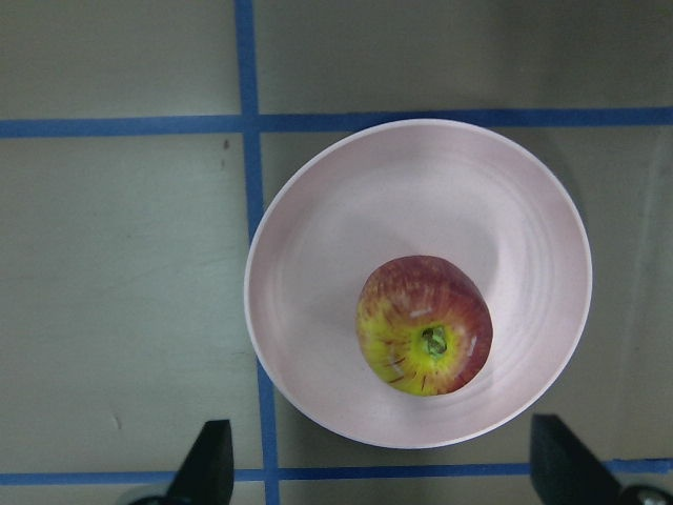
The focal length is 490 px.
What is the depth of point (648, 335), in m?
0.315
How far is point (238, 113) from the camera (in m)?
0.276
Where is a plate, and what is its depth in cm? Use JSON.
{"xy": [449, 189], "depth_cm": 28.4}
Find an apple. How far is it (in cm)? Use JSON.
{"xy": [424, 325], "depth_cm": 23.3}
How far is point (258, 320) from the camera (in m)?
0.287
